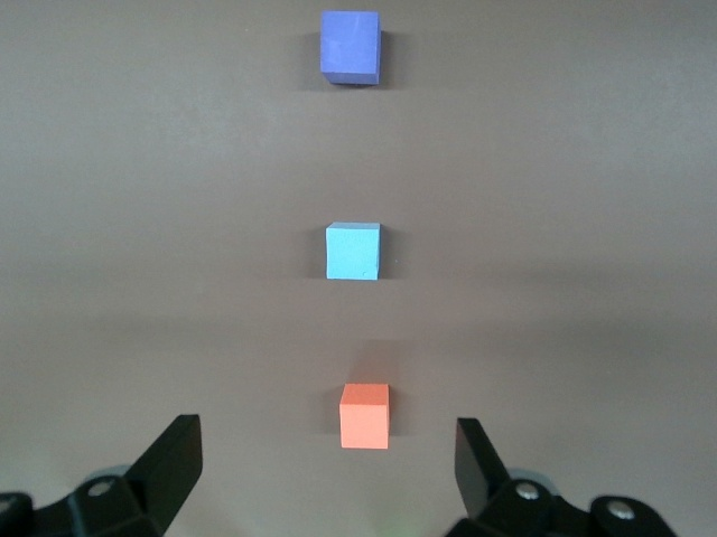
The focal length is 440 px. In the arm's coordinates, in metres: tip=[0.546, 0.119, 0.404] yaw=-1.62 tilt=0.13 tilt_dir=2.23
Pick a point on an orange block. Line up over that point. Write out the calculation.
Orange block: pixel (364, 402)
Going straight down, the gripper lands at: (377, 264)
Gap right in the image ≈ -0.019 m
Gap up in the image ≈ -0.187 m
Image right, in the arm's axes = (cos(yaw), sin(yaw)) = (cos(-1.62), sin(-1.62)) = (-0.049, -0.999)
Image up, in the arm's axes = (-sin(yaw), cos(yaw)) = (0.999, -0.049)
Move = gap right · image right + gap up · image up = -0.019 · (-0.049, -0.999) + (-0.187) · (0.999, -0.049) = (-0.186, 0.028) m
Goal = tip + move = (0.546, 0.119) + (-0.186, 0.028) = (0.360, 0.147) m
Length of the move = √((-0.186)² + 0.028²) = 0.188 m
Lined up before the move (within 0.02 m)? 0.188 ≥ 0.02, so no
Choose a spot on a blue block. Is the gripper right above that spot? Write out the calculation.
Blue block: pixel (350, 33)
Going straight down, the gripper lands at: (377, 264)
Gap right in the image ≈ -0.027 m
Gap up in the image ≈ 0.245 m
Image right, in the arm's axes = (cos(yaw), sin(yaw)) = (cos(-1.62), sin(-1.62)) = (-0.049, -0.999)
Image up, in the arm's axes = (-sin(yaw), cos(yaw)) = (0.999, -0.049)
Move = gap right · image right + gap up · image up = -0.027 · (-0.049, -0.999) + 0.245 · (0.999, -0.049) = (0.246, 0.015) m
Goal = tip + move = (0.546, 0.119) + (0.246, 0.015) = (0.792, 0.134) m
Length of the move = √(0.246² + 0.015²) = 0.246 m
Lined up (within 0.02 m)? 0.246 ≥ 0.02, so no
